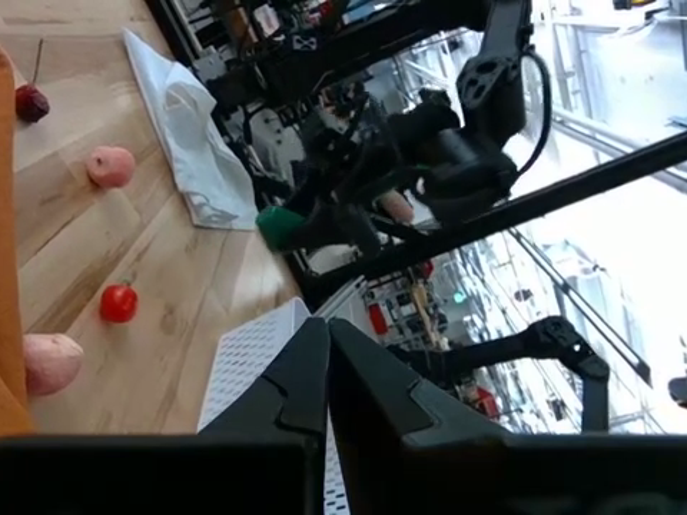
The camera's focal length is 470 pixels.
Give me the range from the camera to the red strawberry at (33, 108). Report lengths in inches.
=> It's roughly 11.4 in from the lens.
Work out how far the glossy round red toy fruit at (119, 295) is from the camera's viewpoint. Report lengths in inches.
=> Its depth is about 12.0 in.
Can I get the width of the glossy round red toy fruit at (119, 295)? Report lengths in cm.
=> Around 2.2 cm across.
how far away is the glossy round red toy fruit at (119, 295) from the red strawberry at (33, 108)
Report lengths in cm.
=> 13.0 cm
